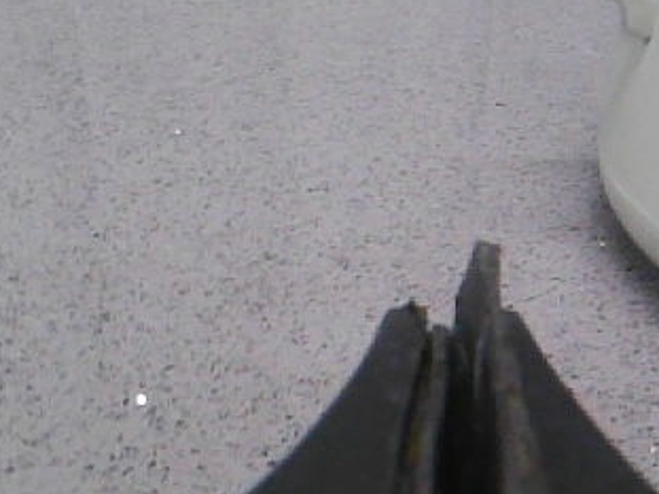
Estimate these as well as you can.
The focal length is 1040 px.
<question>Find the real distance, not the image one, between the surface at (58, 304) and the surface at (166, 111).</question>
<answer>about 7.0 inches</answer>
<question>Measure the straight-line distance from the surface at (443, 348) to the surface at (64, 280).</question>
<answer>about 11.5 inches</answer>
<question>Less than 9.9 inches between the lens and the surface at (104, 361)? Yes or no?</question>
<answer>no</answer>
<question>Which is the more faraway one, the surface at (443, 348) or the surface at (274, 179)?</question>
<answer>the surface at (274, 179)</answer>
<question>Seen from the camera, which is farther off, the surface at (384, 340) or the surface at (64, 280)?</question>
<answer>the surface at (64, 280)</answer>
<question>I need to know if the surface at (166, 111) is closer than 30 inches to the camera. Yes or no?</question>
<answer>yes</answer>
